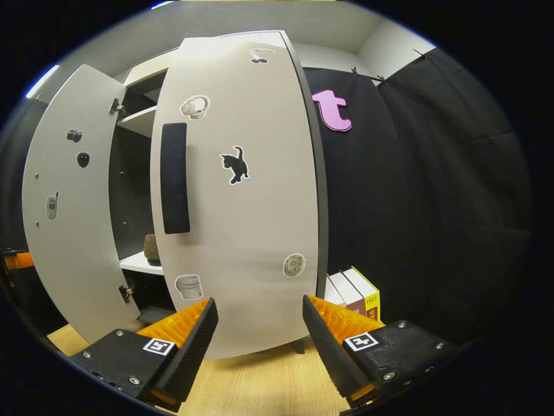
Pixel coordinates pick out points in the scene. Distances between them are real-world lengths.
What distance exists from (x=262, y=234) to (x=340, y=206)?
0.588m

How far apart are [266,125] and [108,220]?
1.562 ft

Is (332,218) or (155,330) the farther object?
(332,218)

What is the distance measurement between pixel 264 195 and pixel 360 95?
969 millimetres

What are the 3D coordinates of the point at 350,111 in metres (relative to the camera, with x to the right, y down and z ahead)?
(0.389, -0.552, 0.763)

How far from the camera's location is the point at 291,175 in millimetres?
293

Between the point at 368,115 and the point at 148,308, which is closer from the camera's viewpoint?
the point at 148,308

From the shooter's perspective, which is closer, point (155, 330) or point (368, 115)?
point (155, 330)

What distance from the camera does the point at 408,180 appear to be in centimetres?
74.1

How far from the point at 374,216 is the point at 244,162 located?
0.714m

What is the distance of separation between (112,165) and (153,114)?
0.210 metres

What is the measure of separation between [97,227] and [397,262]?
1.186 metres

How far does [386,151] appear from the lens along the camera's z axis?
75.1cm

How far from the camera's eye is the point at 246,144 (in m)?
0.268

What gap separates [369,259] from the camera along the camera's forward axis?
2.519ft

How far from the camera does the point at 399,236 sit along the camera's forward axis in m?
0.751

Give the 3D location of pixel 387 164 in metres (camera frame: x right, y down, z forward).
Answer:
(0.540, -0.238, 0.753)

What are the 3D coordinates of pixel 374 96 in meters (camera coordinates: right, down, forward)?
(0.578, -0.714, 0.750)

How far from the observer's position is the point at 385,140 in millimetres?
749

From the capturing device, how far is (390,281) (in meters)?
0.756

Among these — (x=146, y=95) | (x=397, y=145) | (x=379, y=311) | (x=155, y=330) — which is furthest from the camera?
(x=397, y=145)

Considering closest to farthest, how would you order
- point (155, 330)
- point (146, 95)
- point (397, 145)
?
point (155, 330) → point (146, 95) → point (397, 145)

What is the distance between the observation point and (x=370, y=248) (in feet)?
2.519
